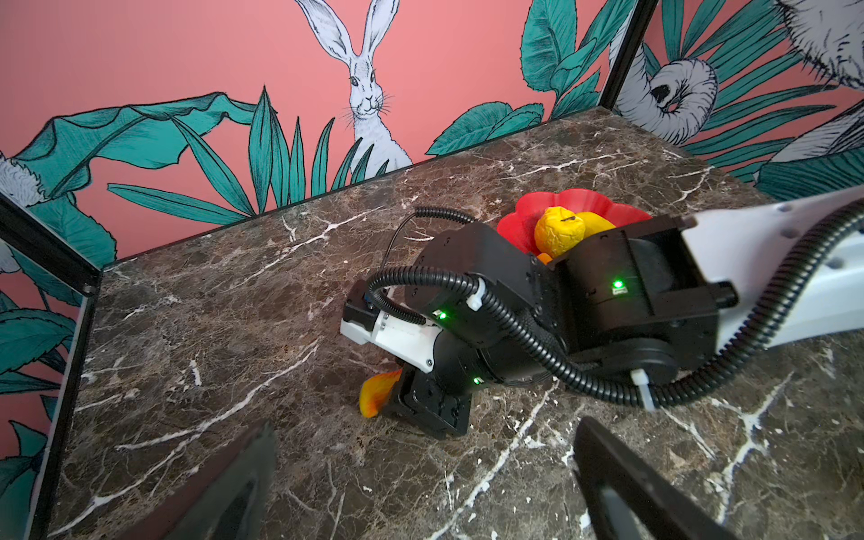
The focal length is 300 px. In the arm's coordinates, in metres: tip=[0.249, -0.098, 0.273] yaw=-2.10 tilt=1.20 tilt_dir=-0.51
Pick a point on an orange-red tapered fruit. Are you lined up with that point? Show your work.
Orange-red tapered fruit: pixel (376, 395)
Going straight down, the gripper lands at: (432, 515)
Error right in the image: about -0.058 m
Error up in the image: about 0.093 m
Image right, in the arm's axes = (cos(yaw), sin(yaw)) = (cos(-2.10), sin(-2.10)) = (-0.505, -0.863)
Image up, in the arm's axes = (-sin(yaw), cos(yaw)) = (0.863, -0.505)
Move = error right * image right + error up * image up = -0.058 * (-0.505, -0.863) + 0.093 * (0.863, -0.505) = (0.110, 0.003) m
New position = tip + move = (0.249, -0.098) + (0.110, 0.003) = (0.359, -0.095) m
Distance to move = sqrt(0.110^2 + 0.003^2) = 0.110 m
Lined up (within 0.02 m)? 0.110 >= 0.02, so no
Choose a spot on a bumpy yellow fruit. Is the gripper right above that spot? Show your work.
Bumpy yellow fruit: pixel (558, 228)
Going straight down, the gripper lands at: (432, 515)
Error right in the image: about 0.187 m
Error up in the image: about 0.296 m
Image right, in the arm's axes = (cos(yaw), sin(yaw)) = (cos(-2.10), sin(-2.10)) = (-0.505, -0.863)
Image up, in the arm's axes = (-sin(yaw), cos(yaw)) = (0.863, -0.505)
Move = error right * image right + error up * image up = 0.187 * (-0.505, -0.863) + 0.296 * (0.863, -0.505) = (0.161, -0.311) m
New position = tip + move = (0.249, -0.098) + (0.161, -0.311) = (0.410, -0.409) m
Distance to move = sqrt(0.161^2 + (-0.311)^2) = 0.350 m
Lined up (within 0.02 m)? 0.350 >= 0.02, so no
